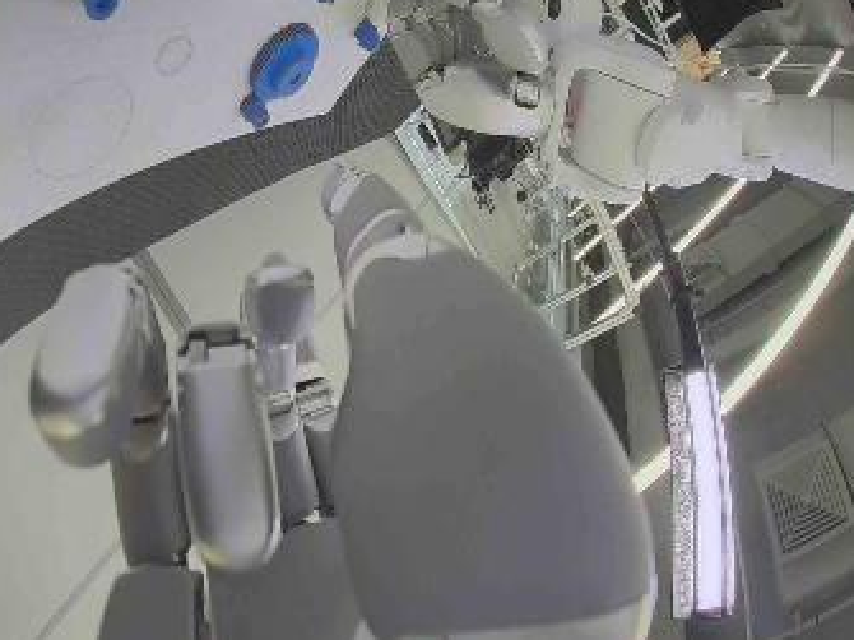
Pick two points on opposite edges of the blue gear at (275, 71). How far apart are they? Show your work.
Actual span ~ 6.0 cm
Opposite edges: (254, 93), (313, 34)
Span in the image = sqrt((313 - 254)**2 + (93 - 34)**2) = 83 px
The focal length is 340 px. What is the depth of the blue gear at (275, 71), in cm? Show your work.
Distance from the camera = focal length * actual span / span in the image = 340 * 6.0 / 83 = 24.6 cm
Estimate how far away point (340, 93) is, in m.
0.395
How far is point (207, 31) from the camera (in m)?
0.167
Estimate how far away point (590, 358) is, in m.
2.529
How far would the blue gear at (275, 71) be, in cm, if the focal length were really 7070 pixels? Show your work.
Distance from the camera = focal length * actual span / span in the image = 7070 * 6.0 / 83 = 511.1 cm
